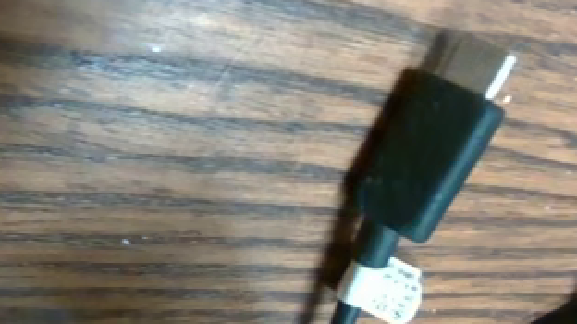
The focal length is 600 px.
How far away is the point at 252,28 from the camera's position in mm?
74

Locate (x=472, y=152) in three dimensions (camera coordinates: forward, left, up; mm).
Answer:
(84, -25, 1)

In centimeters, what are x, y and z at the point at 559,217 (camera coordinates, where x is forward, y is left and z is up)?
(11.5, -5.0, -1.0)

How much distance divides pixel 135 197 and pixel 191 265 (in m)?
0.014

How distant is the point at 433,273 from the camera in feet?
0.346

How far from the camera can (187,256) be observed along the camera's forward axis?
0.082m

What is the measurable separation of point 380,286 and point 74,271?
0.152 feet

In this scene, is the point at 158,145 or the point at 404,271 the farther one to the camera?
the point at 404,271

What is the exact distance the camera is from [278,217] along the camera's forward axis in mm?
86

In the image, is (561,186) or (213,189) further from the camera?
(561,186)

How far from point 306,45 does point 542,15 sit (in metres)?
0.039

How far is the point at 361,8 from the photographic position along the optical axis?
0.079 m

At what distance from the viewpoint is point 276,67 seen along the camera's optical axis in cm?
7.7

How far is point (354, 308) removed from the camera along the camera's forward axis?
95 millimetres

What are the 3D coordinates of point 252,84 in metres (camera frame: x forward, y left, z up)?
(0.076, 0.005, 0.010)

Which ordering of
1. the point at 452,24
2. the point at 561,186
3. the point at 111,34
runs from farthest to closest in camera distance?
1. the point at 561,186
2. the point at 452,24
3. the point at 111,34

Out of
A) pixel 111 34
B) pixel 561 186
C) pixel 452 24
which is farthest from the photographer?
pixel 561 186

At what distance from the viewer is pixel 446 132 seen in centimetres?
8.4

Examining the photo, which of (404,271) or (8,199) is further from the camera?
(404,271)

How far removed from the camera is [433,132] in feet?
0.278

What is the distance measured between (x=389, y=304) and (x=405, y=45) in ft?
0.135
